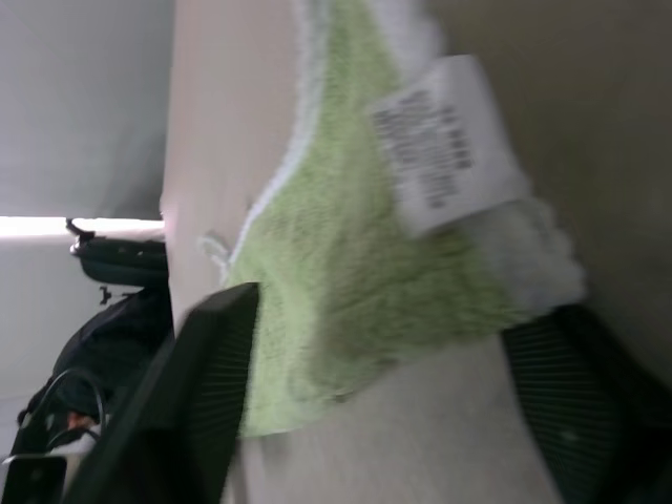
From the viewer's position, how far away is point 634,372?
64 mm

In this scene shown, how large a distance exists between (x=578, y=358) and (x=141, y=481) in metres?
0.073

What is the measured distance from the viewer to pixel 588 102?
8.5cm

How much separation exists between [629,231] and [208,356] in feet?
0.266

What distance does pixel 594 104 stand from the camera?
0.084 m

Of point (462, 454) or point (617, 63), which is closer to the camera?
point (617, 63)

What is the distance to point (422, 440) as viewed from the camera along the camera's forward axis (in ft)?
0.424

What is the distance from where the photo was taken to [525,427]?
0.096 meters

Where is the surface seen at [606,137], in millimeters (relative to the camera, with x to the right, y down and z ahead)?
(55, -23, 82)

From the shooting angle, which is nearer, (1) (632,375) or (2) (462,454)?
(1) (632,375)

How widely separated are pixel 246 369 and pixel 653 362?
0.078 m

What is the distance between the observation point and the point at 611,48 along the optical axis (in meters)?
0.081

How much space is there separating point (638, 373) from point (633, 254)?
0.026 metres

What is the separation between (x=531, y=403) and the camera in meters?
0.078

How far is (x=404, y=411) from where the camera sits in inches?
5.23

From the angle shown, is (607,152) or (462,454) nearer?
(607,152)

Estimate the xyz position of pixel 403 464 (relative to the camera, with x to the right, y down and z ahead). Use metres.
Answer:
(0.024, 0.071, 0.139)

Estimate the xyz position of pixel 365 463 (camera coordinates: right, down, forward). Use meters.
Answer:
(0.013, 0.080, 0.156)

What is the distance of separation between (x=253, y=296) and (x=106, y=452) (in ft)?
0.140

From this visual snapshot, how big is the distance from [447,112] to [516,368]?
0.165ft

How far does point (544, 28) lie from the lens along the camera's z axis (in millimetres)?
91
